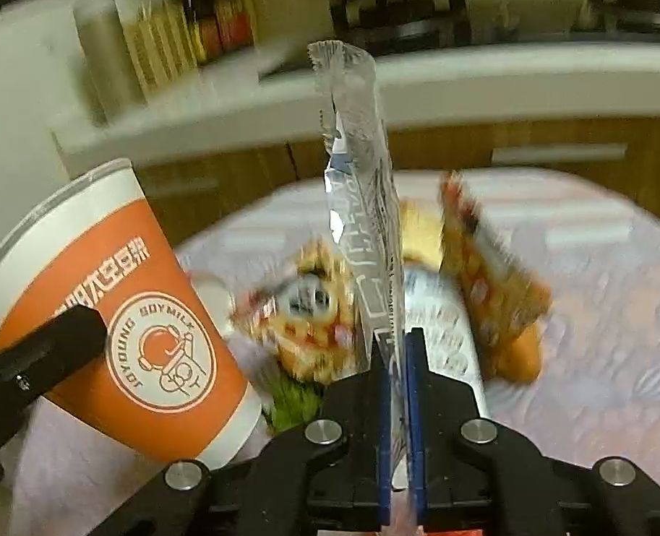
Is the patterned tablecloth at (652,346) nearer the camera than the spot at pixel (580,157), or is it the reverse? Tell me briefly.
Answer: Closer: the patterned tablecloth at (652,346)
How far is the spot at pixel (61,32) from me, looking through this camera? Round it. Answer in a sentence.
Answer: It's about 56 centimetres away.
Quick one: depth of the spot at pixel (69,196)? Round it. Tell me briefly.
Answer: About 14 centimetres from the camera.
What's the distance from my viewpoint to the spot at pixel (583,368)? Round it. Tell me briefly.
Answer: 23 centimetres, roughly.
Checking: how far is the spot at pixel (508,349) from the patterned tablecloth at (652,346)? Round it. Answer in a sentence.
Answer: The distance is about 10 centimetres.
The spot at pixel (61,32) is how far from the spot at pixel (547,240)? Round it. Tell me briefly.
Answer: Around 76 centimetres.
Compare the depth of the spot at pixel (547,240) and the spot at pixel (508,349); which is closer to the camera? Answer in a sentence.
Answer: The spot at pixel (508,349) is closer to the camera.
Give the depth of the spot at pixel (548,378) relative to the camera. Round it. Tell me briefly.
Answer: Roughly 24 centimetres.
